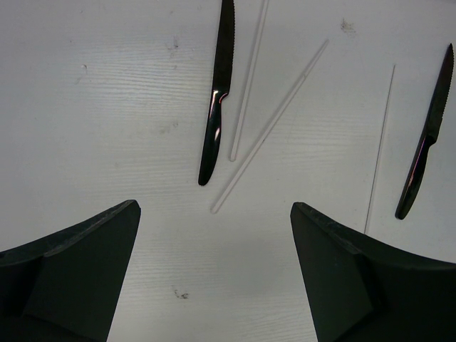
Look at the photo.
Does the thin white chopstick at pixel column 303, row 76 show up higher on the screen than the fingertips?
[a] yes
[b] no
[a]
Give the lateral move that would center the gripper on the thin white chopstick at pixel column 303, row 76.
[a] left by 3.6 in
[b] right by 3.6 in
[b]
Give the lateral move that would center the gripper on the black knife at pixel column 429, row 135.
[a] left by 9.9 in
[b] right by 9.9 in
[b]
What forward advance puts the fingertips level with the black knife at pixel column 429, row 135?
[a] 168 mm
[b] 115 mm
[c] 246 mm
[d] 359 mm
[a]
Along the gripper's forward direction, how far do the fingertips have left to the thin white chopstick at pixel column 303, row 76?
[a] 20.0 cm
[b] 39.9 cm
[a]
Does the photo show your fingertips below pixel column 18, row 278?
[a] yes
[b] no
[b]
